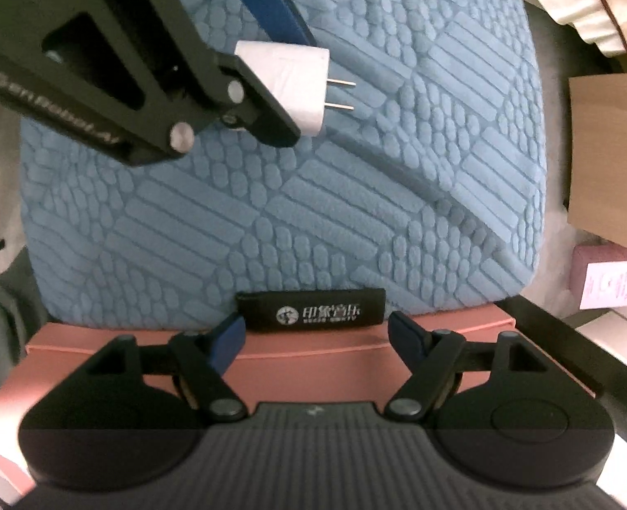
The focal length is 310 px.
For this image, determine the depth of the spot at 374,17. ~11.2 cm
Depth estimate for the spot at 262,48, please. ~9.3 cm
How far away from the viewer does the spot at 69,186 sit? ~11.7 cm
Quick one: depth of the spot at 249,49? ~9.3 cm
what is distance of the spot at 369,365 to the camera ~12.7 cm
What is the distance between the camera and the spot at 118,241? ~13.2 cm
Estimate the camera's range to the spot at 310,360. ~12.9 cm
